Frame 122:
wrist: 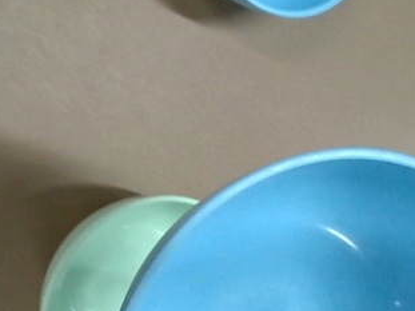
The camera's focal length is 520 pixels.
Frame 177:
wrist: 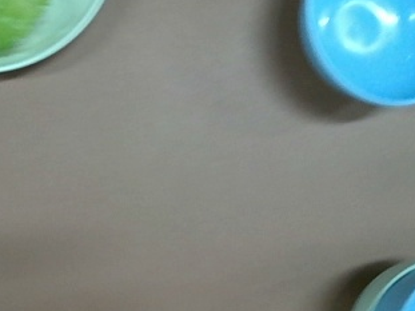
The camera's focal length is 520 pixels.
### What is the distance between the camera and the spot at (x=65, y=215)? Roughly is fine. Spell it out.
Fifteen inches.

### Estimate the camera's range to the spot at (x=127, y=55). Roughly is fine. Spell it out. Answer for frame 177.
Sixteen inches.

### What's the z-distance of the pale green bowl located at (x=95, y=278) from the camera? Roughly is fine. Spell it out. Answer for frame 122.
Twelve inches.

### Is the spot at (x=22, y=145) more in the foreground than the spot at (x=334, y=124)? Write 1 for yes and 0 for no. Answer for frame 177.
1

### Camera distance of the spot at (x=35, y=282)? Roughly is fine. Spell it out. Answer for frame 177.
Fifteen inches.

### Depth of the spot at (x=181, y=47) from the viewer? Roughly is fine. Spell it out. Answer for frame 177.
Sixteen inches.

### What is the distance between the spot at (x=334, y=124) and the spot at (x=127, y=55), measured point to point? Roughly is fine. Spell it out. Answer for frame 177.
Seven inches.

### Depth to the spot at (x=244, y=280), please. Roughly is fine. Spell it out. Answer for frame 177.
Sixteen inches.

